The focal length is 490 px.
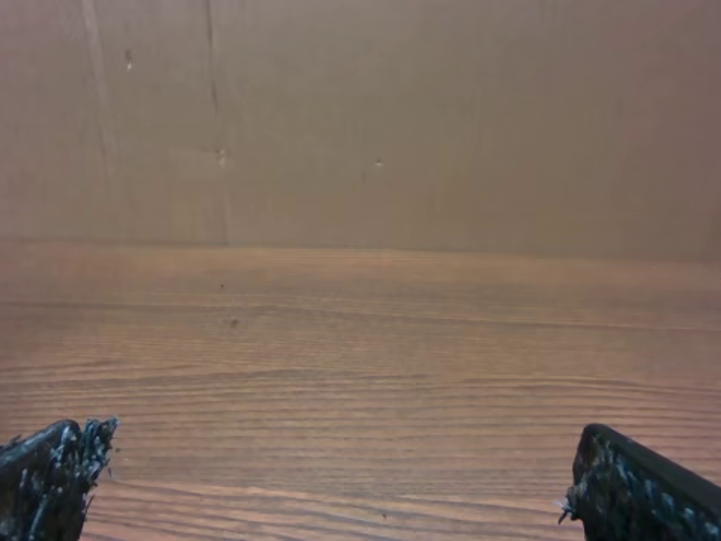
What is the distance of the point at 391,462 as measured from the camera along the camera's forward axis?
0.324 metres

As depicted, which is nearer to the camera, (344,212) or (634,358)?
(634,358)

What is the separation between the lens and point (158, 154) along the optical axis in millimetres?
592

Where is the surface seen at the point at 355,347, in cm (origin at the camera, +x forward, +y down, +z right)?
(43.9, 7.0, -0.5)

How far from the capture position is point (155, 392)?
376mm

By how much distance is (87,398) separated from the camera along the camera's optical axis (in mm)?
366

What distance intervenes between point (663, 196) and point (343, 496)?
541mm

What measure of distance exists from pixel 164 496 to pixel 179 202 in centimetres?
41.2

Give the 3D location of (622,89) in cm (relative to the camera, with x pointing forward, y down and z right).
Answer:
(55.6, -20.3, 29.4)

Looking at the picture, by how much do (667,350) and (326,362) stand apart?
30.7cm

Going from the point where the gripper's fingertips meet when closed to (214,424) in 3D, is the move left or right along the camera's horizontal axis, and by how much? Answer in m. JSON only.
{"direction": "left", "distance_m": 0.101}

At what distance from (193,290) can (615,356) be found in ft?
1.375

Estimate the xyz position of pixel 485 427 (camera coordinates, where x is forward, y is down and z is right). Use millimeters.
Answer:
(355, 113, 90)

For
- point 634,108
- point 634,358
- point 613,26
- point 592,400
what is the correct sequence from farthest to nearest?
1. point 634,108
2. point 613,26
3. point 634,358
4. point 592,400

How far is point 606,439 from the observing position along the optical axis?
3.45 inches

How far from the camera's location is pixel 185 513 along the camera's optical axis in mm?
283

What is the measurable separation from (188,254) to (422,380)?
14.07 inches

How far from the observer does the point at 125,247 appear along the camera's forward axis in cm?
62.4

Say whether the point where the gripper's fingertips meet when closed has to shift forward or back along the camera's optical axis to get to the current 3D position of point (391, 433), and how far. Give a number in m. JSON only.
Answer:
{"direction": "forward", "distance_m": 0.251}

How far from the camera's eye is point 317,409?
365 mm

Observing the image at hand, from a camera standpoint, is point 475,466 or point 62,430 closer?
point 62,430

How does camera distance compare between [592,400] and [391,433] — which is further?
[592,400]

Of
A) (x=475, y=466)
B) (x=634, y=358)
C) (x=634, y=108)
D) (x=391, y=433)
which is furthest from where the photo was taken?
(x=634, y=108)

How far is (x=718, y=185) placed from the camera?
601 mm

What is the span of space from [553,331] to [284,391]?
0.263 meters

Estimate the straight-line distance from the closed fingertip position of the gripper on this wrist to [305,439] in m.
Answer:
0.260

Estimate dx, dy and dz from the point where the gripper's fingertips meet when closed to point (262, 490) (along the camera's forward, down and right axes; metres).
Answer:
(0.204, 0.102, -0.057)
